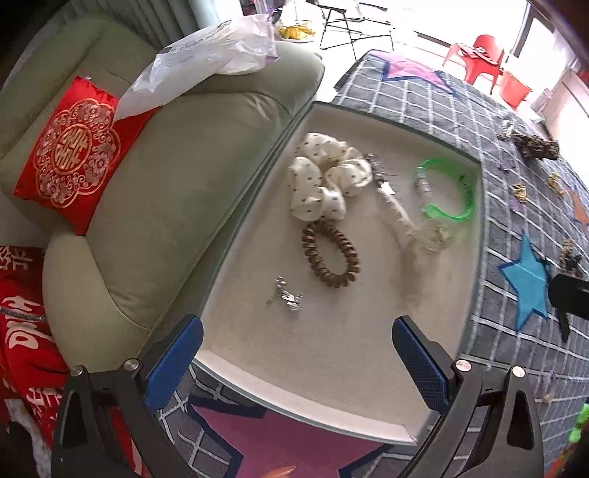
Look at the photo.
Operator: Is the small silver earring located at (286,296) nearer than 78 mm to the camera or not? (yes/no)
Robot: No.
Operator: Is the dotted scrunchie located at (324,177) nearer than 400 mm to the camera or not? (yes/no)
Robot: Yes.
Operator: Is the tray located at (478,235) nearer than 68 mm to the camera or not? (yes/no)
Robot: No.
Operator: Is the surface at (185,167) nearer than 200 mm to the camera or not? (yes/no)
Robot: No.
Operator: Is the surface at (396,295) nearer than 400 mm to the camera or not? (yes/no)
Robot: Yes.
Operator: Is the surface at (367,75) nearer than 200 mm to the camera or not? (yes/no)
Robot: No.
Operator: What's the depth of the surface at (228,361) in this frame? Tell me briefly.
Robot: Roughly 185 mm from the viewpoint.
